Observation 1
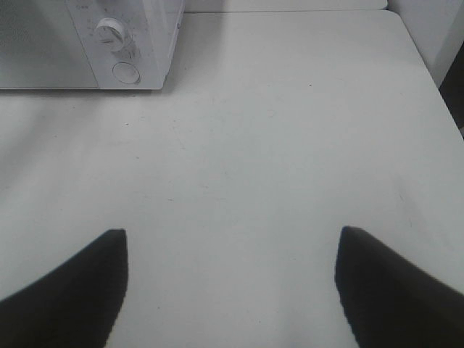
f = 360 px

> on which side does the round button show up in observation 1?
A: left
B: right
A
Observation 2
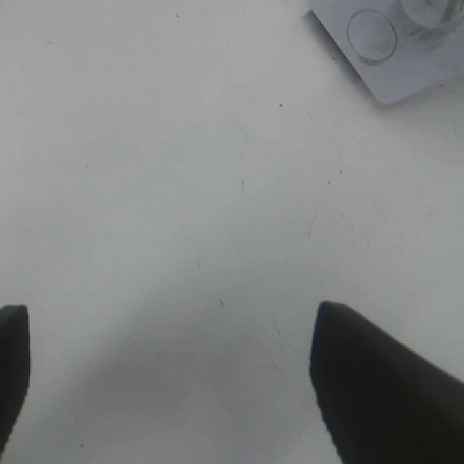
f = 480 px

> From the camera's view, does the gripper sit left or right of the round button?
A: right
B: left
B
